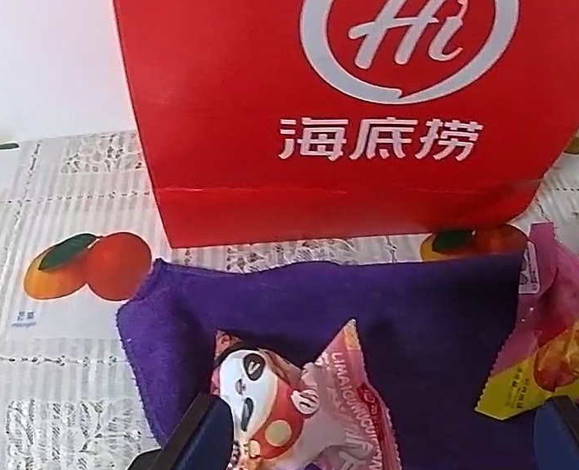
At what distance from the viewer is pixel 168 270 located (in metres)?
0.259

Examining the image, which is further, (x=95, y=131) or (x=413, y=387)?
(x=95, y=131)

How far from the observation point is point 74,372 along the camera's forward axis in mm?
245

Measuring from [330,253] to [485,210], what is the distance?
97 mm

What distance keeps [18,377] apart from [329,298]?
17.4 cm

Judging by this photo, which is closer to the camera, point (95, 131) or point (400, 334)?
point (400, 334)

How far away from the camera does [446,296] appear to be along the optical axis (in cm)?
25.4

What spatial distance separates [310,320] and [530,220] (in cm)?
18.5

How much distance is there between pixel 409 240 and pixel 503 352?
9.8 centimetres

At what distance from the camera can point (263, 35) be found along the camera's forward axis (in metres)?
0.181

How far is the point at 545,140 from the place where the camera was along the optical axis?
0.238 metres

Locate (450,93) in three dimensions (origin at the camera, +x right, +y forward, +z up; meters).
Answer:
(0.068, 0.208, 0.063)

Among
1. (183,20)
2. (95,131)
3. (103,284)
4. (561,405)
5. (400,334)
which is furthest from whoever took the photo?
(95,131)

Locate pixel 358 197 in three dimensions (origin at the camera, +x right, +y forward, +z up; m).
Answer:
(0.036, 0.268, 0.020)

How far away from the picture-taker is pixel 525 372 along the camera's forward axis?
0.223 m

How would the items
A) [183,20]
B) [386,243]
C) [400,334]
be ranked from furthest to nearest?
[386,243]
[400,334]
[183,20]

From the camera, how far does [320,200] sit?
0.880 feet

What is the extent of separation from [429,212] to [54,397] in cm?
23.1

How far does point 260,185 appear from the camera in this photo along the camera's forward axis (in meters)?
0.257

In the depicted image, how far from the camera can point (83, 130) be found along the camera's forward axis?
0.354 m

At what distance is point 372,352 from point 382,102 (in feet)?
0.404

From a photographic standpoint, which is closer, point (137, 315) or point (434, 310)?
point (137, 315)

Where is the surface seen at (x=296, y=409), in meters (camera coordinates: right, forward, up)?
(0.001, 0.178, -0.063)
